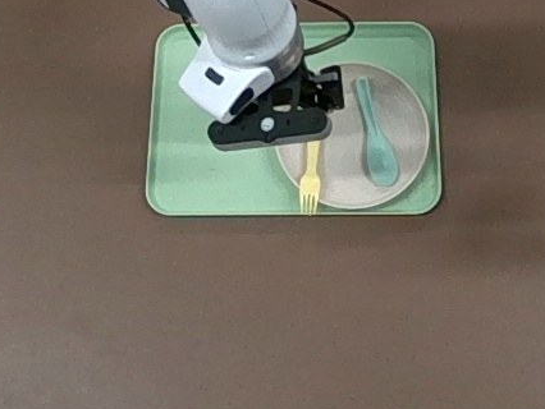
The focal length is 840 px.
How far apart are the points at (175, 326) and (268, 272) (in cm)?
13.0
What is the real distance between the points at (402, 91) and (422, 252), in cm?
21.2
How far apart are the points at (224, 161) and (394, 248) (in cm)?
24.8
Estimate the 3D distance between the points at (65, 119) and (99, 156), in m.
0.075
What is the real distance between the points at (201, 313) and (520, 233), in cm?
41.3
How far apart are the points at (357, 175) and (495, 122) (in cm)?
20.0
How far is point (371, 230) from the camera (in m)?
1.075
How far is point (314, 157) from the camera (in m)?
1.097
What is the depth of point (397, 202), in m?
1.082
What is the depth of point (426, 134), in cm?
109.5
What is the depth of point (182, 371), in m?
1.020
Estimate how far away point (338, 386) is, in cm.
101.0
